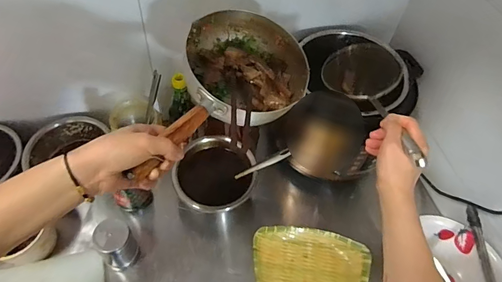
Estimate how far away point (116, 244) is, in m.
0.638
